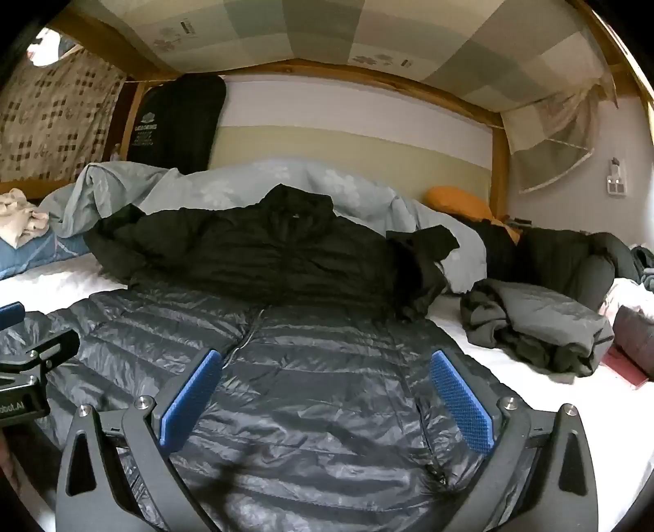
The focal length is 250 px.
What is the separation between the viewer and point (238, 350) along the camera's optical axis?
254 millimetres

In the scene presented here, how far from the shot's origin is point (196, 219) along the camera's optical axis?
1.736 ft

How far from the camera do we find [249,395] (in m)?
0.187

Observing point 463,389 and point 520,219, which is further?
point 520,219

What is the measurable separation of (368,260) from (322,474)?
0.474 metres

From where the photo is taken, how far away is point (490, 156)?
1.089 m

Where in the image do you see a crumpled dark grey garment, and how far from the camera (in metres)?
[538,323], 0.244 metres

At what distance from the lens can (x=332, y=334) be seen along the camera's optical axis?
0.323 meters

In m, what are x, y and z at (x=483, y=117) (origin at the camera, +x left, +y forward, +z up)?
(-0.857, 0.971, 0.869)

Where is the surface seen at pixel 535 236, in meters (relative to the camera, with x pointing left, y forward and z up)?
(-0.740, 0.653, 0.140)

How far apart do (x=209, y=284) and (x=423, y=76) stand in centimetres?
118.4

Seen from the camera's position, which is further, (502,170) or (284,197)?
(502,170)

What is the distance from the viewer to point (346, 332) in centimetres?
33.5

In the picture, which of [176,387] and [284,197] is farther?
[284,197]

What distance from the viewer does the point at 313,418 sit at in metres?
0.172

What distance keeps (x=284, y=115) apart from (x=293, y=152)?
0.200m

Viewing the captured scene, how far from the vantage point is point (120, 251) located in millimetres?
390

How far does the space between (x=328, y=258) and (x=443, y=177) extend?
36.81 inches
